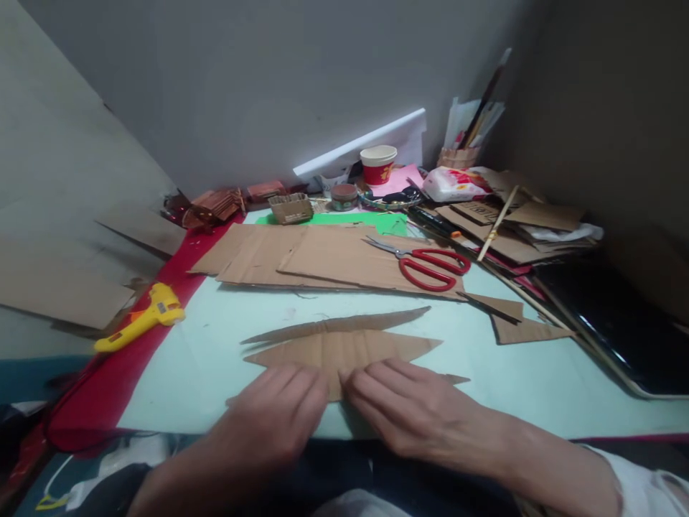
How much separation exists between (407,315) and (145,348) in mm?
349

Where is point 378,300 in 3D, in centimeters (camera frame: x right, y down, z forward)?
(4.6, 7.7, 31.8)

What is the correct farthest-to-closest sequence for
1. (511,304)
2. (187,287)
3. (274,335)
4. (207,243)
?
(207,243), (187,287), (511,304), (274,335)

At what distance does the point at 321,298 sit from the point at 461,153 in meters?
0.463

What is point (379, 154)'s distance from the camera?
46.9cm

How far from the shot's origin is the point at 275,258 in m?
0.357

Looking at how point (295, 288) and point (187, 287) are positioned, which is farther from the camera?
point (187, 287)

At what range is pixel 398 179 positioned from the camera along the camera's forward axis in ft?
1.793

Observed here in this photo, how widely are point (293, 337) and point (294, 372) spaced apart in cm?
7.6

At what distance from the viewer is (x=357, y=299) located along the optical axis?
1.052ft

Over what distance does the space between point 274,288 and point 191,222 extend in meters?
0.318

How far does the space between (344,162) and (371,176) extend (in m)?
0.075

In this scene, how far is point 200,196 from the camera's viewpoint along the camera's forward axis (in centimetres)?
47.4

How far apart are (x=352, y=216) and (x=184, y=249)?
37.4cm

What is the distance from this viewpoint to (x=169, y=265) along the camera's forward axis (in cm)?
41.2

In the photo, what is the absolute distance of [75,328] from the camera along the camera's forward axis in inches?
35.93

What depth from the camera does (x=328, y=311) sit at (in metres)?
0.310

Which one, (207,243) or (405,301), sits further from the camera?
(207,243)

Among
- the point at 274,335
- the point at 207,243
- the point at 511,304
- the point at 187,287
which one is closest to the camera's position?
the point at 274,335

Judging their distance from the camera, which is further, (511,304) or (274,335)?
(511,304)

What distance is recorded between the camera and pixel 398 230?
1.428 feet

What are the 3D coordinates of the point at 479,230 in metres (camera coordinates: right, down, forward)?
(0.209, -0.058, 0.373)

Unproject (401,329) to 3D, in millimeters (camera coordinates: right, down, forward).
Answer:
(68, 115, 282)
